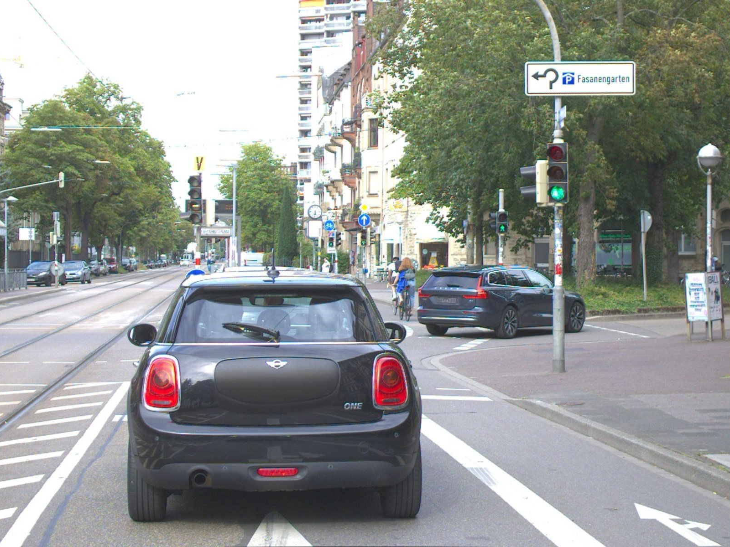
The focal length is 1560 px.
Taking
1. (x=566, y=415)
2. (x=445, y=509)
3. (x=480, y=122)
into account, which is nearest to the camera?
(x=445, y=509)

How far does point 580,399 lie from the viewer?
675 inches

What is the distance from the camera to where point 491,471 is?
37.7ft

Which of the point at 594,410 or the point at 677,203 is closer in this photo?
the point at 594,410

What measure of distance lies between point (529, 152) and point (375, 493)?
111ft

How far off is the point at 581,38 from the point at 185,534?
34857 mm

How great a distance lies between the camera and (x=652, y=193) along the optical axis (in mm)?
48524

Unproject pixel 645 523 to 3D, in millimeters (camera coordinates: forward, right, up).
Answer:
(9255, 1655, -1464)

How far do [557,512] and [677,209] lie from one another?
134 ft

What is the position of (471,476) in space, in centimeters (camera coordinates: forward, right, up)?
(1118, 76, -144)

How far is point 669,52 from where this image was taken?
45.0 m

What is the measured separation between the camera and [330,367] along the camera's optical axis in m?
8.37

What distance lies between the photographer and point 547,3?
41.2m

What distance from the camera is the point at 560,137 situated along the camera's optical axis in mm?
42525

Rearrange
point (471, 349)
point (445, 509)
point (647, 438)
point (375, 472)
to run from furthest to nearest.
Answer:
point (471, 349)
point (647, 438)
point (445, 509)
point (375, 472)

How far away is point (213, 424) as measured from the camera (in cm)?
836

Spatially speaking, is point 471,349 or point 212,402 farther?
point 471,349

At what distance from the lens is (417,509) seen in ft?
28.3

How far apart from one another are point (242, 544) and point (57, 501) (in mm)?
1869

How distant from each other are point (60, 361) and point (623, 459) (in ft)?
41.2

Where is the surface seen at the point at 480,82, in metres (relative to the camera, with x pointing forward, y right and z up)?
(40.69, 3.01, 4.93)

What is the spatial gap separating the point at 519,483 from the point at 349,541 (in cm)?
253
